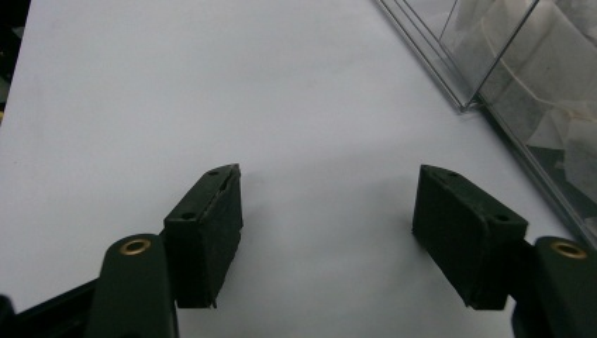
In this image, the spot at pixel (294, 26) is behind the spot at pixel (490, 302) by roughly 10 centimetres.
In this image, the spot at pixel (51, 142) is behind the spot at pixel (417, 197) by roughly 4 centimetres.
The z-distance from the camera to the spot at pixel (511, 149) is 12 centimetres.
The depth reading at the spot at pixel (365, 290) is 10 centimetres.
